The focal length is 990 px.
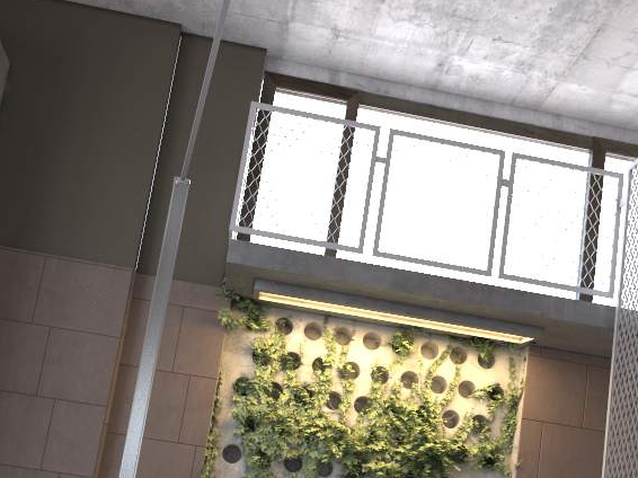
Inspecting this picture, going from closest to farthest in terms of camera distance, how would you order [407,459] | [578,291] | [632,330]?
[632,330] < [578,291] < [407,459]

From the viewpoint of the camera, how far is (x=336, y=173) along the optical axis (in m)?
7.97

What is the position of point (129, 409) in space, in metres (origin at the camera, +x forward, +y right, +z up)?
(7.09, -1.36, -1.23)

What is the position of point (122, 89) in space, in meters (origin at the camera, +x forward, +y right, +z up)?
(7.71, -1.47, 1.10)

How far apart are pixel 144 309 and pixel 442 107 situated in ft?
9.63

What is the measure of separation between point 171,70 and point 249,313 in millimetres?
1949

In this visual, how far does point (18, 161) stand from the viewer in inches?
294

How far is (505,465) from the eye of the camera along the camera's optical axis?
288 inches

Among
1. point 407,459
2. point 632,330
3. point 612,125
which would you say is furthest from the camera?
point 612,125

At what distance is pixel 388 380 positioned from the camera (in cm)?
748

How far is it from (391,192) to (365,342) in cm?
122

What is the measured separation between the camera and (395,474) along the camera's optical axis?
23.3 feet

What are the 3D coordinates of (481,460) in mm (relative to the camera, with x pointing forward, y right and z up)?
(7356, 1241, -1686)

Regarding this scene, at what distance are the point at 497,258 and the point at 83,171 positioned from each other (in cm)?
324

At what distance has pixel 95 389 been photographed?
22.9 ft

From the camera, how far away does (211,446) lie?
719cm

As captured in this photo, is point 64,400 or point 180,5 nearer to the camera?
point 64,400

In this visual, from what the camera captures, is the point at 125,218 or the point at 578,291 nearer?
the point at 578,291

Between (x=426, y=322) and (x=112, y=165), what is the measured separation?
8.53 ft

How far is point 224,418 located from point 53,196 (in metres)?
2.04

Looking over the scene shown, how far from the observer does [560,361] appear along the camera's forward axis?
7469mm

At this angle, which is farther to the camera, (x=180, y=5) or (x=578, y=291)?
(x=180, y=5)

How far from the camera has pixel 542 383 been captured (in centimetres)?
740
